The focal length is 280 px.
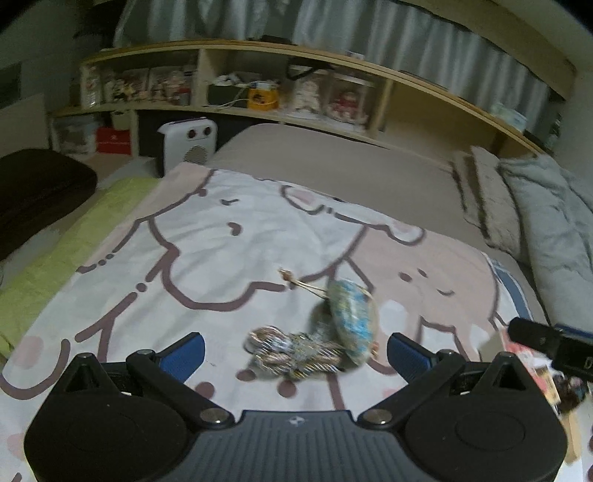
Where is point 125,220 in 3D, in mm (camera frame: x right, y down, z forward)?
(-267, -78, 367)

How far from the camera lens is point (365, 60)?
3.071 feet

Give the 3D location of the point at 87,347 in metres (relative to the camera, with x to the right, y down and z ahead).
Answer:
(-0.210, 0.077, 0.211)

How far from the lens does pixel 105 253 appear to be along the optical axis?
0.31 m

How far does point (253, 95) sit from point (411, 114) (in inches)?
27.44

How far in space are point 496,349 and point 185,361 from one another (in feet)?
1.26

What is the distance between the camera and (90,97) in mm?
885

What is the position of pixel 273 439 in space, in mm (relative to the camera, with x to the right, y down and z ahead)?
(-5, 37, 53)

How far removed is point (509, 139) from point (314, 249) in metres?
1.27

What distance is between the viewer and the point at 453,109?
955 millimetres

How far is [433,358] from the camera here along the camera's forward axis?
95mm

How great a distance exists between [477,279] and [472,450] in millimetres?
515

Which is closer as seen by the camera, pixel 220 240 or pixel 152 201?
pixel 220 240

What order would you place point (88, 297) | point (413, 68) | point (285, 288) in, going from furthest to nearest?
point (413, 68), point (285, 288), point (88, 297)

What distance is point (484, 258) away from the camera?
0.50 metres

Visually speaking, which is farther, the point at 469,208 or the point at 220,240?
the point at 469,208

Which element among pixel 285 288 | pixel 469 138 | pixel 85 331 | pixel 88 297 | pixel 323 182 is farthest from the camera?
pixel 469 138

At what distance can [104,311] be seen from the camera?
249 mm

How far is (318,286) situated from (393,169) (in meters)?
0.61

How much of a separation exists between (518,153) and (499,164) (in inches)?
19.43

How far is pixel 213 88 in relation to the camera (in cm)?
90.8

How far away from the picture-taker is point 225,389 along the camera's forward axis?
241 millimetres

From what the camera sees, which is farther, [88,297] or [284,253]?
[284,253]
